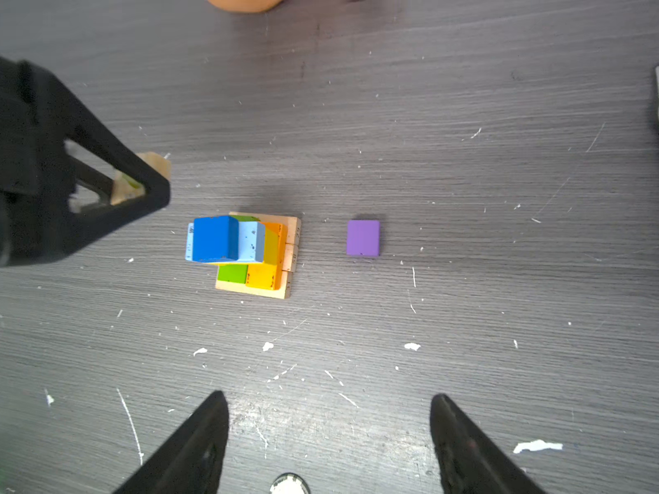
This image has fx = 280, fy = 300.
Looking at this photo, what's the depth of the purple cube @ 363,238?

9.9 inches

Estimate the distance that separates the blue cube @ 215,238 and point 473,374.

9.1 inches

